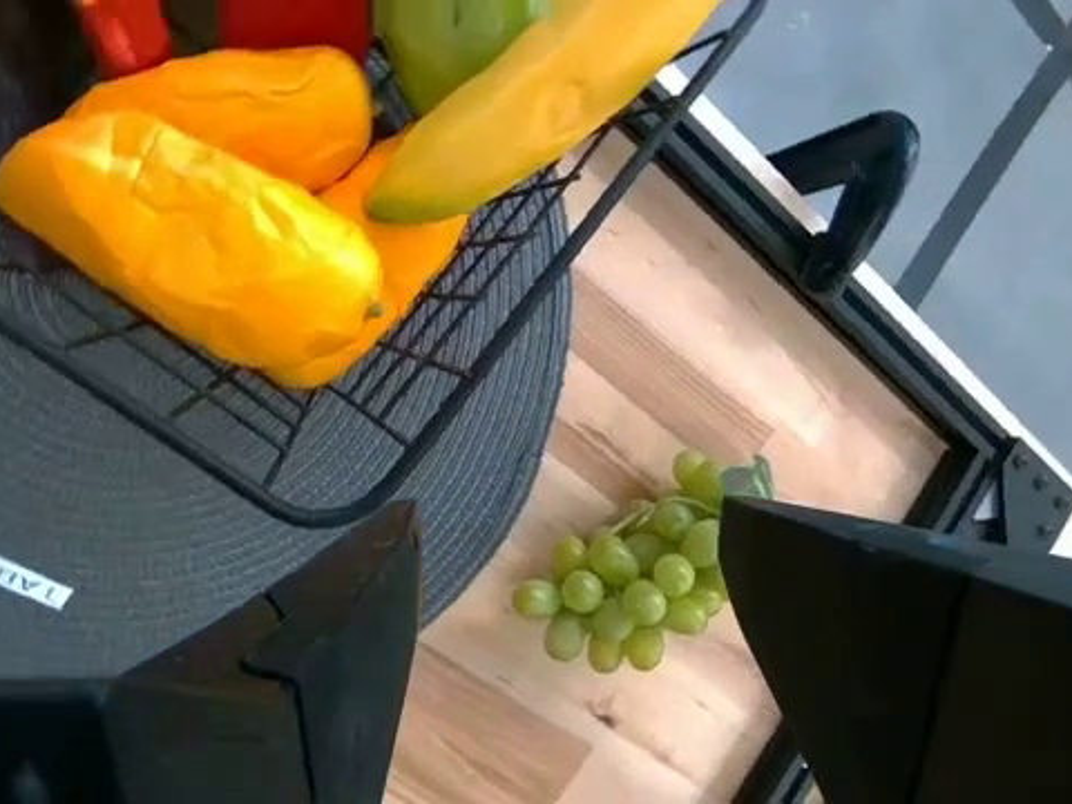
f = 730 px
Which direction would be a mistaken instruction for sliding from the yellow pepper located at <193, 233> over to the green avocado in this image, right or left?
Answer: left
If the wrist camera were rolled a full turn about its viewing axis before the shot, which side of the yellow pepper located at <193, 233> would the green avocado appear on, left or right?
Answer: right
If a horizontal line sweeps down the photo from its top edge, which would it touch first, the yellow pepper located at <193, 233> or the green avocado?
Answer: the green avocado
